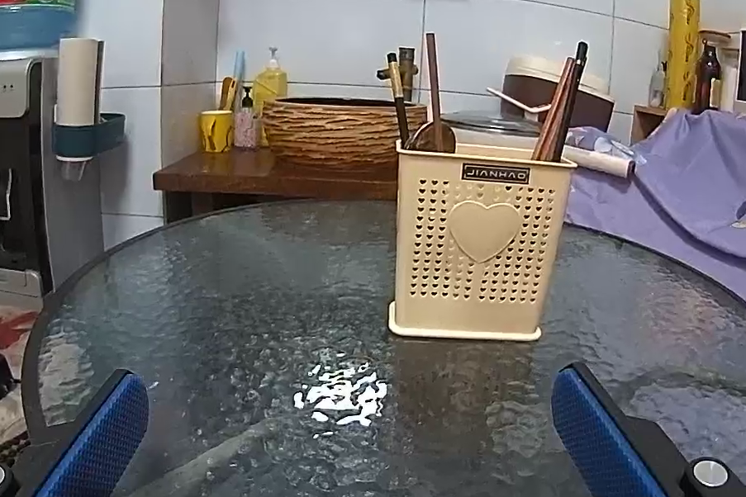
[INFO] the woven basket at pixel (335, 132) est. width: 14 cm.
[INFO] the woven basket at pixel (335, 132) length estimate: 29 cm.
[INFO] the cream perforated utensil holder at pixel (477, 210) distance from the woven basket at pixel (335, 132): 68 cm.
